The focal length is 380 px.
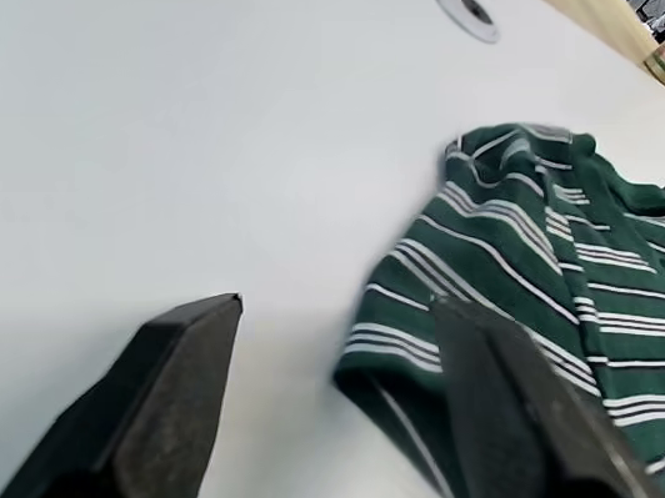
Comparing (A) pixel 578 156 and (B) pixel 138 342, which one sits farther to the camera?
(A) pixel 578 156

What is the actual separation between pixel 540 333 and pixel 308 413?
0.330 feet

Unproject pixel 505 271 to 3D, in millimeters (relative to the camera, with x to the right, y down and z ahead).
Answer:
(70, 9, 154)

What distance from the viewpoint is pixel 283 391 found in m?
0.101

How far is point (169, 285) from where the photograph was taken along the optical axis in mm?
99

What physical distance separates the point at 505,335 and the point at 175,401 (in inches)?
2.36

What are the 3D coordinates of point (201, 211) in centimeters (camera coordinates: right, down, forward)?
(-4.0, -1.1, 11.4)

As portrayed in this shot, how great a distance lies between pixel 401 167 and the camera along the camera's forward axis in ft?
0.568

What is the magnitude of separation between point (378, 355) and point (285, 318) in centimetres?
3.1

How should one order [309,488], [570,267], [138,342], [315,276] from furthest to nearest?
[570,267], [315,276], [309,488], [138,342]

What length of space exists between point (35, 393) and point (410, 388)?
0.311 feet

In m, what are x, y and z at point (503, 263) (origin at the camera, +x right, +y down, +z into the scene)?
(0.069, 0.006, 0.155)

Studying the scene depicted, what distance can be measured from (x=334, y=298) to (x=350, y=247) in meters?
0.023

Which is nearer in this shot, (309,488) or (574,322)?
(309,488)

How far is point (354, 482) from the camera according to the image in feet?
0.319

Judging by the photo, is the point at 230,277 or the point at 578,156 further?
the point at 578,156

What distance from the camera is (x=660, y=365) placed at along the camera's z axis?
18.2 cm

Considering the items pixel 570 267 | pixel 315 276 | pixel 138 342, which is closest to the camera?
pixel 138 342

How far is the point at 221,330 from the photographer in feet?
0.268

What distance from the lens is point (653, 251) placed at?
0.236 m

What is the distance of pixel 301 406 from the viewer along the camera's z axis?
4.01 inches

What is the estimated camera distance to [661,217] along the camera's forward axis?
0.859ft

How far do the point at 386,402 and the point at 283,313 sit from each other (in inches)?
1.63
